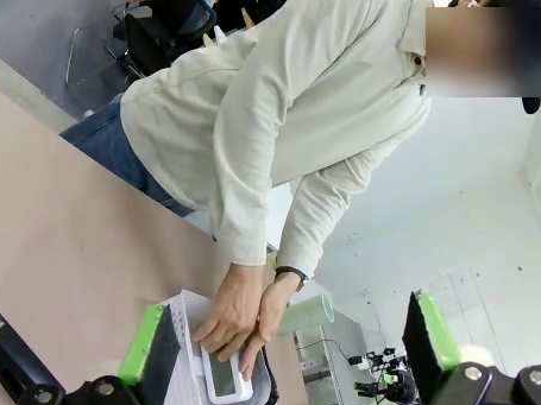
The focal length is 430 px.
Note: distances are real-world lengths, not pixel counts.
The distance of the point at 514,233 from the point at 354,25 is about 2918 millimetres.
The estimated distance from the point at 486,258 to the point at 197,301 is 2878 millimetres.
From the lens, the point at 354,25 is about 684 millimetres away.
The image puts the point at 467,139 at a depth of 2796 millimetres.
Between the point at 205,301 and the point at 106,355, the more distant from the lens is the point at 205,301.
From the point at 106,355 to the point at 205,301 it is 215 millimetres.
